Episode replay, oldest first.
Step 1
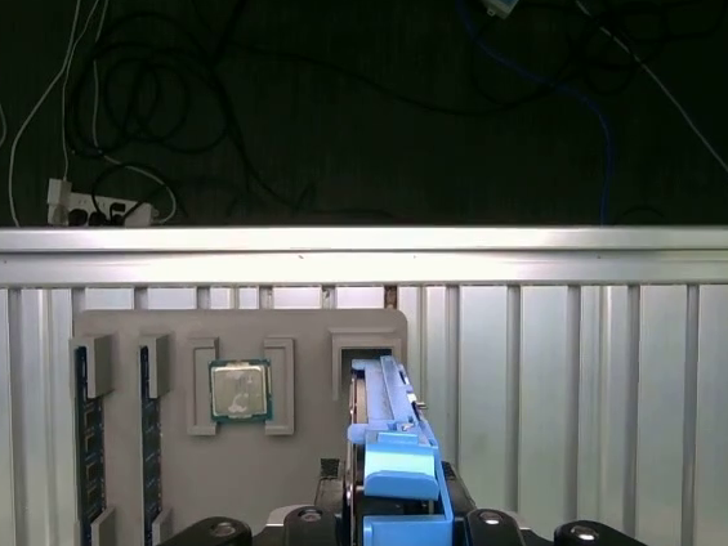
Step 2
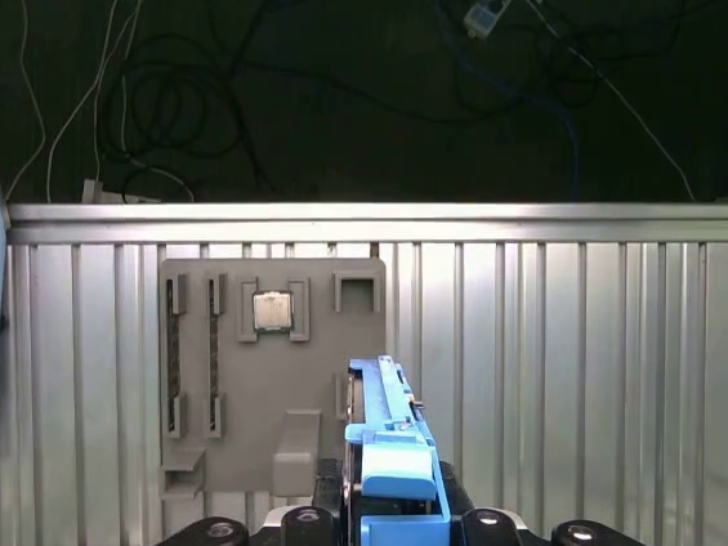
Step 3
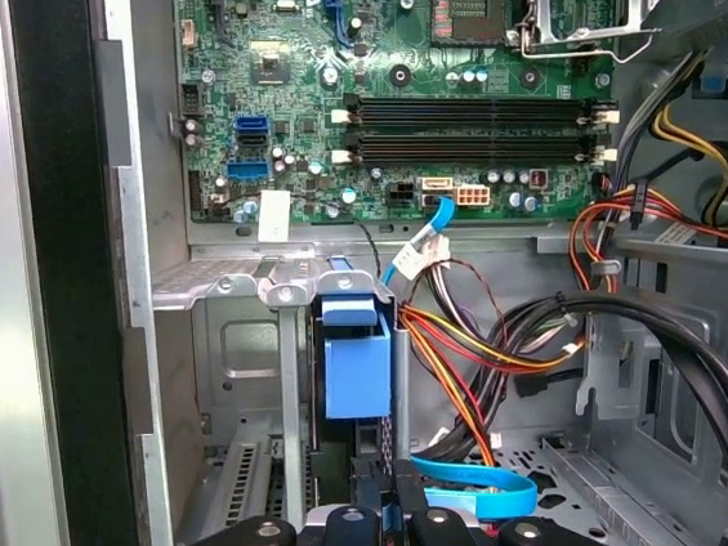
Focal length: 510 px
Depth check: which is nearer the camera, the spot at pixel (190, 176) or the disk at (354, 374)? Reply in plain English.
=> Looking at the spot at pixel (190, 176) and the disk at (354, 374), the camera sits closer to the disk at (354, 374).
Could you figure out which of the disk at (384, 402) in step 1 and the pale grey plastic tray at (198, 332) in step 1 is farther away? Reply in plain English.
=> Depth comparison of the disk at (384, 402) in step 1 and the pale grey plastic tray at (198, 332) in step 1: the farther is the pale grey plastic tray.
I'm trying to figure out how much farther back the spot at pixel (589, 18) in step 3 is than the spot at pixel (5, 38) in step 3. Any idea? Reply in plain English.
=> The distance from the camera to the spot at pixel (589, 18) in step 3 exceeds that to the spot at pixel (5, 38) in step 3 by 17.2 cm.
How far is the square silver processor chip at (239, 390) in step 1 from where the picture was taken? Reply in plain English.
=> The estimated depth of the square silver processor chip at (239, 390) in step 1 from the camera is 30.3 cm.
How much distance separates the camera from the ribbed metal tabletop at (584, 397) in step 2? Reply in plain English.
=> The ribbed metal tabletop at (584, 397) in step 2 lies at roughly 49.4 cm from the camera.
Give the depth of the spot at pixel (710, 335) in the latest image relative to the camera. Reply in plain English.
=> The distance between the camera and the spot at pixel (710, 335) in the latest image comes out to 23.2 cm.
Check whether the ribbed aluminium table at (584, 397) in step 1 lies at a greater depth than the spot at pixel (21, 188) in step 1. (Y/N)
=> N.
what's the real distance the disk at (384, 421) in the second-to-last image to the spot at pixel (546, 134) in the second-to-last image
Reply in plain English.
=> The direct distance between the disk at (384, 421) in the second-to-last image and the spot at pixel (546, 134) in the second-to-last image works out to 135.4 cm.
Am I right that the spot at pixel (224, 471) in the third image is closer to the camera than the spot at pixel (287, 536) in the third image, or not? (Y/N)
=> N.
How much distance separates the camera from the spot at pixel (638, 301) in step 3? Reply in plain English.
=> The spot at pixel (638, 301) in step 3 is at a depth of 25.2 cm.
